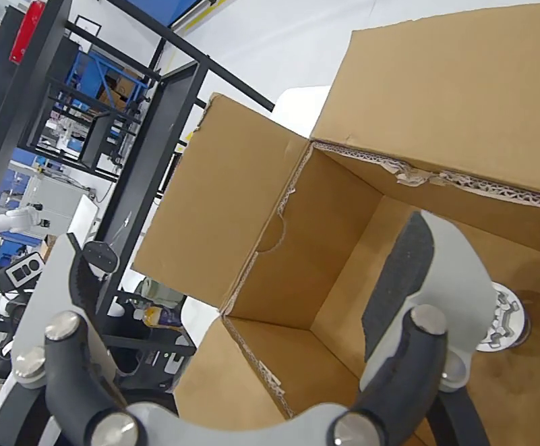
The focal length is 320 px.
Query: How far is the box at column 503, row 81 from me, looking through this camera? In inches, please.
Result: About 9in from the camera.
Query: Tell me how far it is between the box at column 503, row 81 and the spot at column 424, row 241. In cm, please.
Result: Around 20cm.
